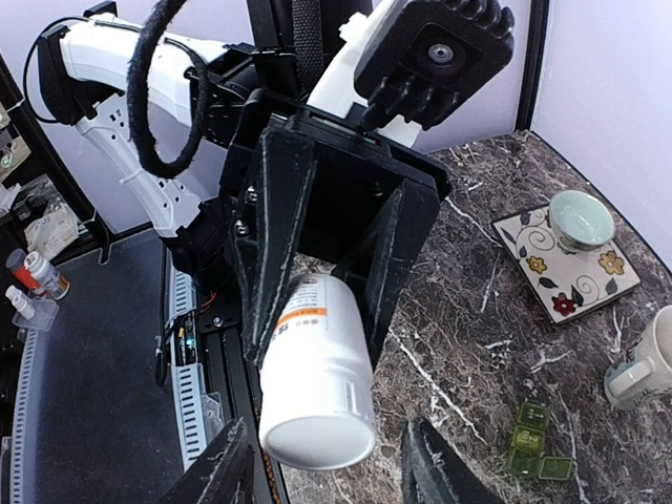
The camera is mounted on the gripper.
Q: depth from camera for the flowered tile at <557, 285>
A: roughly 46.4 centimeters
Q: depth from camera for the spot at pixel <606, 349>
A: roughly 39.3 centimeters
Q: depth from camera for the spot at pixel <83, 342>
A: roughly 52.9 centimeters
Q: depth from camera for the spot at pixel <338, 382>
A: roughly 8.4 centimeters
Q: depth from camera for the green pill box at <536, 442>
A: roughly 32.8 centimeters
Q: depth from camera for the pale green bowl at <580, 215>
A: roughly 49.1 centimeters
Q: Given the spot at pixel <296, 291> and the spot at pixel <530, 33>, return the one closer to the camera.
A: the spot at pixel <296, 291>
